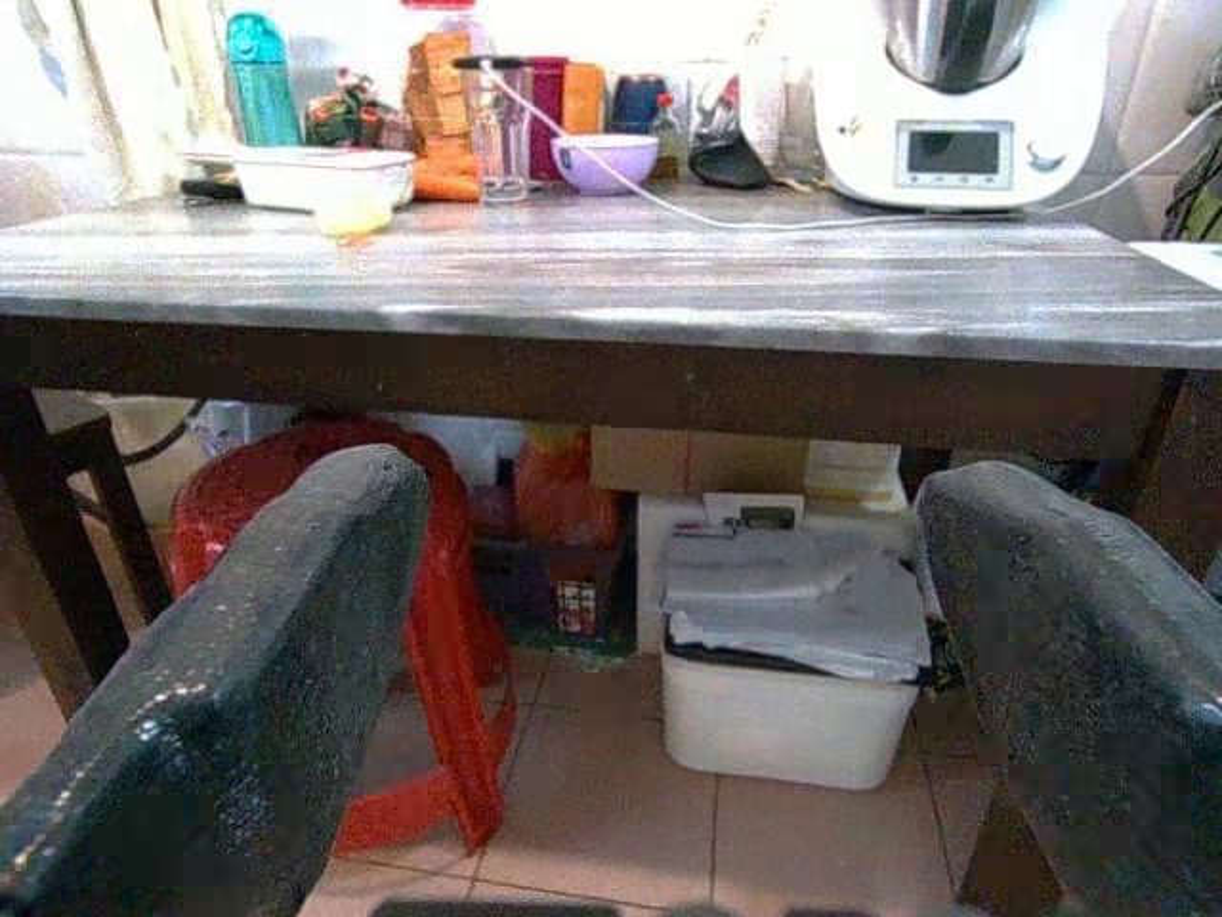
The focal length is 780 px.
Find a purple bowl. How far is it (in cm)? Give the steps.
Pixel: (631, 153)
Edge pixels: (556, 164), (653, 164)
Size in pixels = 653 - 556 = 97 px
True size: about 11.9 cm
Depth = focal length * true size / size in pixels = 780 * 11.9 / 97 = 95.7 cm
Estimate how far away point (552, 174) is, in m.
1.014
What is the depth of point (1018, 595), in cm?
8.1
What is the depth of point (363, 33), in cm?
111.0
